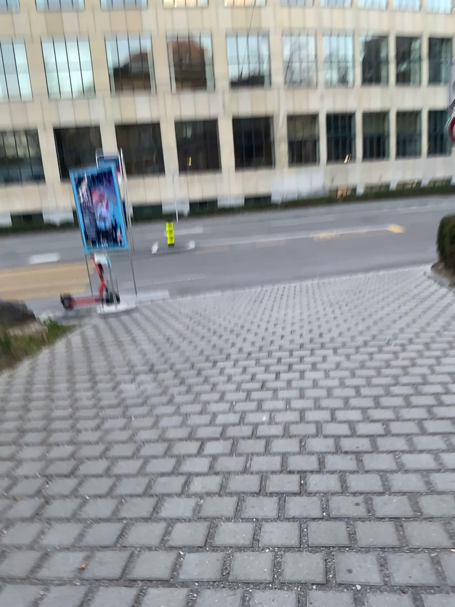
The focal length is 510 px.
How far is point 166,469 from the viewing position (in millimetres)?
2760

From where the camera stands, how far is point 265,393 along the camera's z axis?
3723mm

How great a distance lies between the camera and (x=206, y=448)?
2967 millimetres

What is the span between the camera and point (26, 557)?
2158 mm

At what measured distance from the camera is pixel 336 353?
4.46 meters

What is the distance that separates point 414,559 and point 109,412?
7.65 ft

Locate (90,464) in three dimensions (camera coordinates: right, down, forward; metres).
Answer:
(-0.78, 0.96, 2.89)

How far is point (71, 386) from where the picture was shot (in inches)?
169

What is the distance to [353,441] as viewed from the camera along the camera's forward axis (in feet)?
9.41

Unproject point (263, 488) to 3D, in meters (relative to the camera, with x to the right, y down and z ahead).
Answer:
(0.18, 0.94, 2.48)

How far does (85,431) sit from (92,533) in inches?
45.4

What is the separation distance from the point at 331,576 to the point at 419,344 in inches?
117

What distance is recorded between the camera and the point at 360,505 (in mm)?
2275

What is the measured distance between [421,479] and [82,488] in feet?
5.59

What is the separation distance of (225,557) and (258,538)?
0.17 metres

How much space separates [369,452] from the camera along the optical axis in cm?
272

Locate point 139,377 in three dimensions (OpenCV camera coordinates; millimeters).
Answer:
(-750, 694, 4387)
